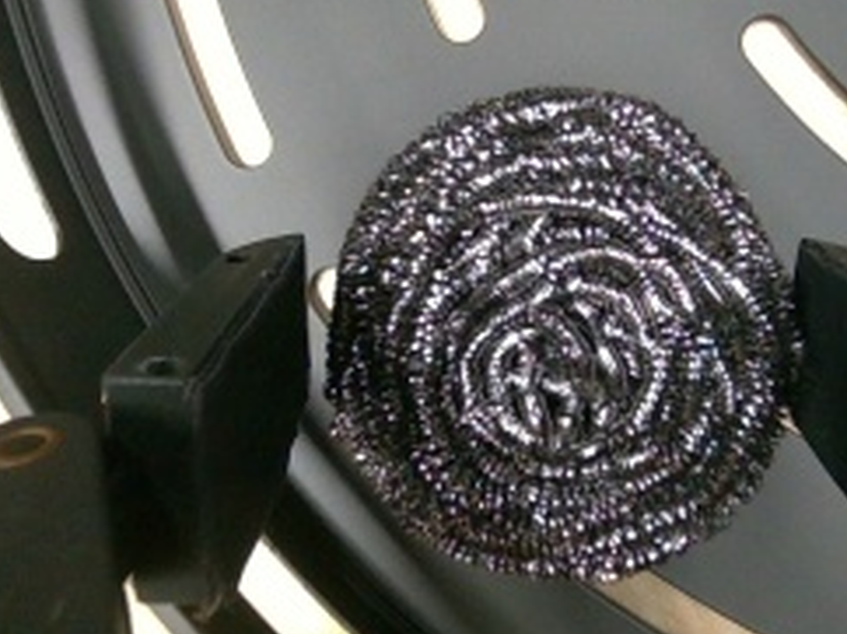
> Confirm or deny: the round steel wool scourer seen at 568,345 is wider than 3.5 inches. Answer yes or no.
No.
